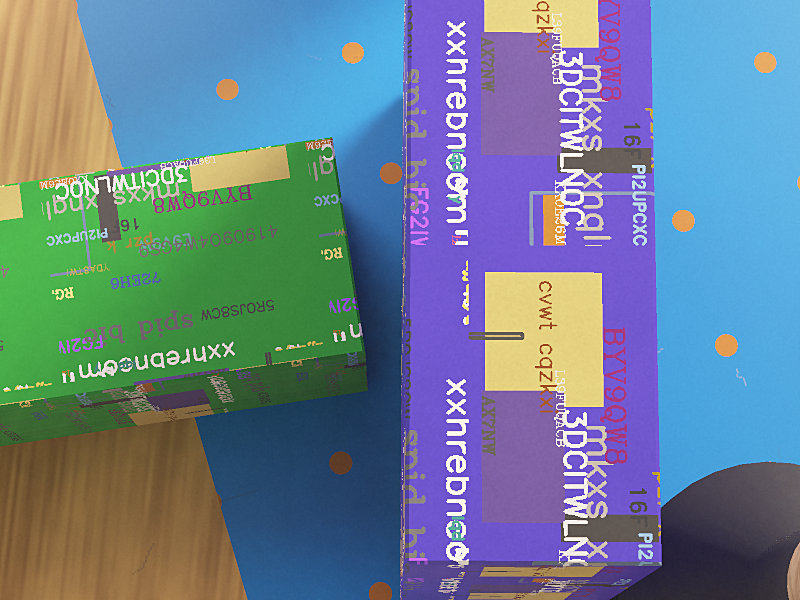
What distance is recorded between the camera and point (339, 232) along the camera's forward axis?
657mm

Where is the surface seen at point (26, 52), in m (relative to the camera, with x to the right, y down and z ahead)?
(-0.132, -0.088, 0.746)

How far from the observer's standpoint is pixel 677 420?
719mm

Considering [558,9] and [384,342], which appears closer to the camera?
[558,9]

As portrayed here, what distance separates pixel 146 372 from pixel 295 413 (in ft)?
0.277

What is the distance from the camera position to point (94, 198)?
659mm

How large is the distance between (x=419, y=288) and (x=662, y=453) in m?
0.306

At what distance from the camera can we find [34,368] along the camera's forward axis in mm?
648

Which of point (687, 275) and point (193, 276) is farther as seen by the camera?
point (687, 275)

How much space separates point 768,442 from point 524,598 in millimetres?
224

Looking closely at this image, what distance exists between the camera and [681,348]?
724mm

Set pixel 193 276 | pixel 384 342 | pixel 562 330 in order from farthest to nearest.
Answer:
pixel 384 342 → pixel 193 276 → pixel 562 330

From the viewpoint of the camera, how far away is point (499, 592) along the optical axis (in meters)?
0.496

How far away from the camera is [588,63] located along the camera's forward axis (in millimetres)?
438

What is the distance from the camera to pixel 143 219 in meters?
0.658

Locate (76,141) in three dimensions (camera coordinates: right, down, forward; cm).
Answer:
(-11.4, -5.6, 73.9)

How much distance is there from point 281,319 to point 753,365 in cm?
17.5

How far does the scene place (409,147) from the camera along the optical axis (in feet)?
1.427

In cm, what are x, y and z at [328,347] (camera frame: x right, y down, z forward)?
(-2.2, 1.5, 65.0)

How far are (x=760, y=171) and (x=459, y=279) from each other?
0.331 m

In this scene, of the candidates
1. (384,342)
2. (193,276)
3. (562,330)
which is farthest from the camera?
(384,342)

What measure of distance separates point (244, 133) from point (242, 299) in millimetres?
105
